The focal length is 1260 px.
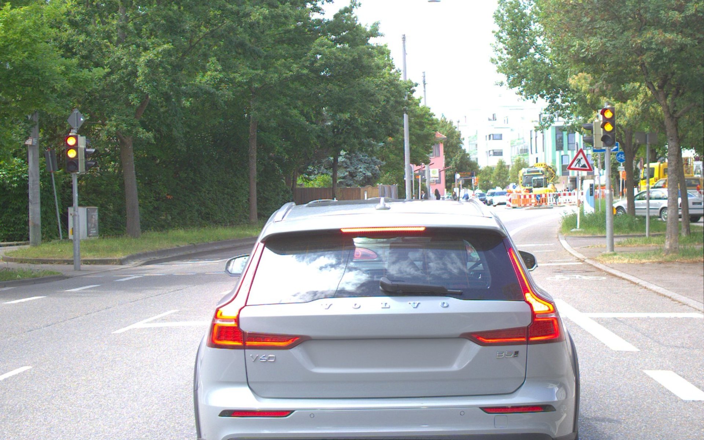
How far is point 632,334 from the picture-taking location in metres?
13.5

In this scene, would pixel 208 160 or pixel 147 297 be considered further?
pixel 208 160

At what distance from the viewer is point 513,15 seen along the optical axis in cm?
4092

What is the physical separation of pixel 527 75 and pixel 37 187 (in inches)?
680

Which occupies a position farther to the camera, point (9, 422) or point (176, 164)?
point (176, 164)

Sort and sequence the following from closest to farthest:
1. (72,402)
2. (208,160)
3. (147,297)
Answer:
(72,402)
(147,297)
(208,160)

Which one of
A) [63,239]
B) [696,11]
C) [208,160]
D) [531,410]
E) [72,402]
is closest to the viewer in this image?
[531,410]

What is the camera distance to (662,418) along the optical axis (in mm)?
8580

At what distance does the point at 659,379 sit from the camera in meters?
10.3

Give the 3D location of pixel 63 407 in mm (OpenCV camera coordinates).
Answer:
(-2180, 1454, 9562)

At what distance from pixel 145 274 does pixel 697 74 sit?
1261cm

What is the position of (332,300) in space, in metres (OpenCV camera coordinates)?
(-0.08, 0.41, 6.05)

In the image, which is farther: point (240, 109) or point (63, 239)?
point (240, 109)

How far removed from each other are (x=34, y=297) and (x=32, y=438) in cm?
1433

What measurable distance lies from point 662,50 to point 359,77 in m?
26.5

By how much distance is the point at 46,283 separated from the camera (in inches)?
1031

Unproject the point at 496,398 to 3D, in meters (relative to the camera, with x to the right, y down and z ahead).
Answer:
(0.63, 0.78, 5.40)

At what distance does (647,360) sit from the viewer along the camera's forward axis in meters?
11.5

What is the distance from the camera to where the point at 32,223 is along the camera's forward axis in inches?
1723

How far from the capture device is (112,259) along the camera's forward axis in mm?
32471

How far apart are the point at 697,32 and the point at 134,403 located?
16.0 meters

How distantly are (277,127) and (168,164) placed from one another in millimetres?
5026

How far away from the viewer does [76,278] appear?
1093 inches
